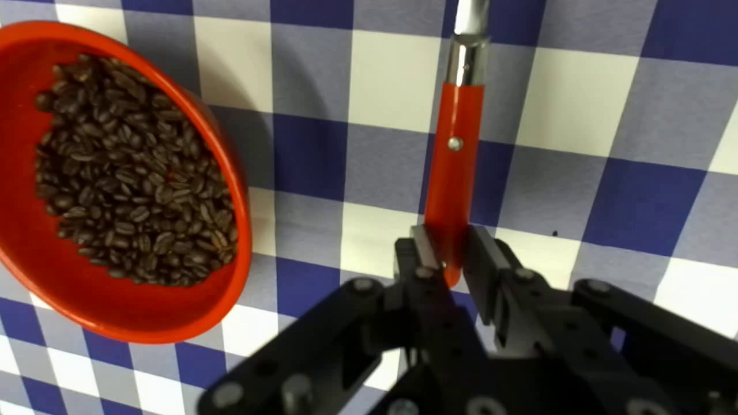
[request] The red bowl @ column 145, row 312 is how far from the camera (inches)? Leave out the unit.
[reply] 9.8
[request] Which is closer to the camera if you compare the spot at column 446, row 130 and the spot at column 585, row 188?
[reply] spot at column 446, row 130
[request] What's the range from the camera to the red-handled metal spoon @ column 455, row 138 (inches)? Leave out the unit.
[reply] 5.8
